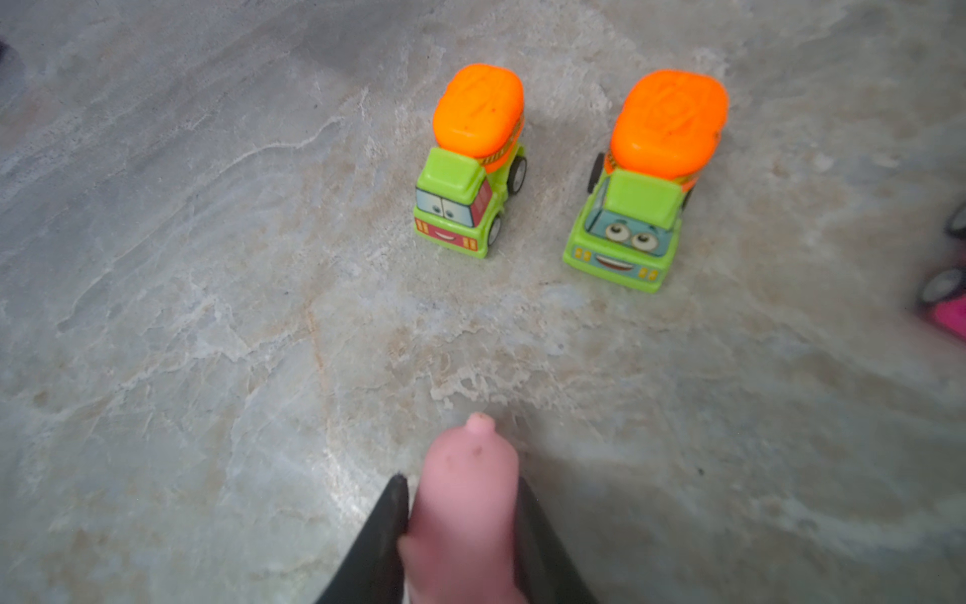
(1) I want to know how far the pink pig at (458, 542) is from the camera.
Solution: About 7.3 cm.
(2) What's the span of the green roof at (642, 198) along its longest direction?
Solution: About 1.8 cm.
